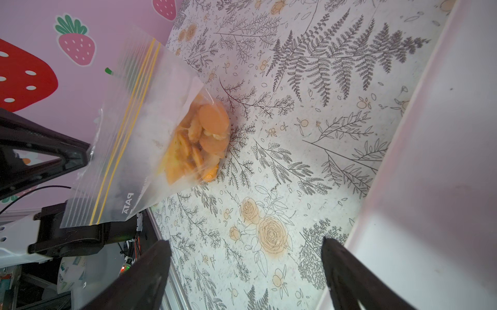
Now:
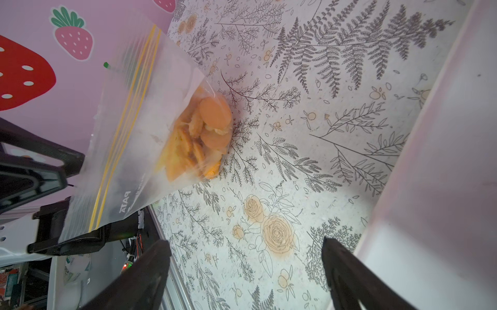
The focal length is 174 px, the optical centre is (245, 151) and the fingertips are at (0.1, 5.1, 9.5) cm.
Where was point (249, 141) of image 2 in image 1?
[246, 146]
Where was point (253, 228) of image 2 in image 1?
[249, 230]
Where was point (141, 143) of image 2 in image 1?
[141, 146]
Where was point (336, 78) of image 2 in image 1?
[326, 88]
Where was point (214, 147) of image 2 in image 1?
[213, 152]
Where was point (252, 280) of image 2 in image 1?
[247, 279]
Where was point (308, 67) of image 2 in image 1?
[301, 77]
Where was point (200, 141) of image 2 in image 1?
[198, 146]
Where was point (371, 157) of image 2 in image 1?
[358, 162]
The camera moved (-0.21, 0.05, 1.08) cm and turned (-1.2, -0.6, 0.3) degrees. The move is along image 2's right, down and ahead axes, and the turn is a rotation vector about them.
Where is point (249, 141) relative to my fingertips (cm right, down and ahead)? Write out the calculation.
Match in image 1: (246, 146)
Lens distortion: small
Without the rotation = (246, 146) rotated by (1.2, 0.6, -0.3) degrees = (248, 142)
Parallax in x = 248 - 249 = -1 px, too small to triangulate
Depth ≈ 23.7 cm
Right of the camera = (x - centre x) * depth / focal length = (249 - 245) * 23.7 / 174 = 0.5 cm
Down from the camera = (y - centre y) * depth / focal length = (141 - 151) * 23.7 / 174 = -1.4 cm
Offset = (right, down, depth) - fingertips = (0.5, -1.4, 23.7) - (0.1, 5.1, 9.5) = (0.4, -6.5, 14.2) cm
Would closing now pinch that exact spot? no
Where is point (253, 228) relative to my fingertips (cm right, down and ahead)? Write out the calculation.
Match in image 1: (249, 230)
Lens distortion: small
Without the rotation = (249, 230) rotated by (1.2, 0.6, -0.3) degrees = (251, 226)
Parallax in x = 251 - 253 = -2 px, too small to triangulate
Depth ≈ 21.5 cm
Right of the camera ≈ 0.9 cm
Down from the camera ≈ 8.9 cm
Offset = (right, down, depth) - fingertips = (0.9, 8.9, 21.5) - (0.1, 5.1, 9.5) = (0.8, 3.8, 12.0) cm
Would closing now pinch that exact spot? no
